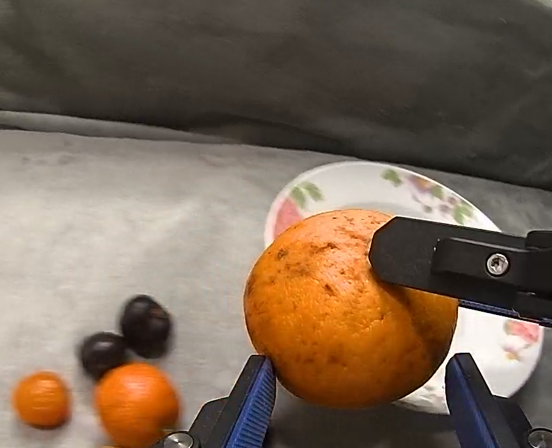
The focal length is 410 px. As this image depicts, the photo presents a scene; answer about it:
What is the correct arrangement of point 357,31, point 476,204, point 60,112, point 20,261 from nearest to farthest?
point 20,261 → point 357,31 → point 60,112 → point 476,204

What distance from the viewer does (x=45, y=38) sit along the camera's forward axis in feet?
0.772

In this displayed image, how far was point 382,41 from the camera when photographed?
267 mm

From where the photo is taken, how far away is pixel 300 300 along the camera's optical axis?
107 millimetres

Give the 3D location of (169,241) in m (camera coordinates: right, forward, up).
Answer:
(-0.063, 0.236, -0.010)

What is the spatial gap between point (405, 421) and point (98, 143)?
274 mm

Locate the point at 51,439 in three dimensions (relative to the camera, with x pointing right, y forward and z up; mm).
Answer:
(-108, 146, -91)

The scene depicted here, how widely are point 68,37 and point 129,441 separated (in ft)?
0.821

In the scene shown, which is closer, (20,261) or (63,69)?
(20,261)

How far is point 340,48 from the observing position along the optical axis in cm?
26.9

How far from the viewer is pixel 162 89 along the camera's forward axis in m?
0.281

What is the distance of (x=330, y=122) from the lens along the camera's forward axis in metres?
0.319

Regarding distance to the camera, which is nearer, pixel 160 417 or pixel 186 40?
pixel 160 417

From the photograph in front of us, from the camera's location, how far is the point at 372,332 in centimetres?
10.0

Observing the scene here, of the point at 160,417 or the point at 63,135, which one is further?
the point at 63,135

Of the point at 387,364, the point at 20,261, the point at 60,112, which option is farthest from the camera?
the point at 60,112

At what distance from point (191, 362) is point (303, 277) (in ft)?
0.353

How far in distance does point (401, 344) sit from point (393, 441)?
0.109 metres

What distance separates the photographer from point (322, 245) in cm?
11.4

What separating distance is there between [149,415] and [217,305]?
8.2cm

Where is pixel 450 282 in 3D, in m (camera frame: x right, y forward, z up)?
(0.041, 0.089, -0.014)

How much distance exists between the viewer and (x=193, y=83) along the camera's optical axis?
0.278 m

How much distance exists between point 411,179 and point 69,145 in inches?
10.09
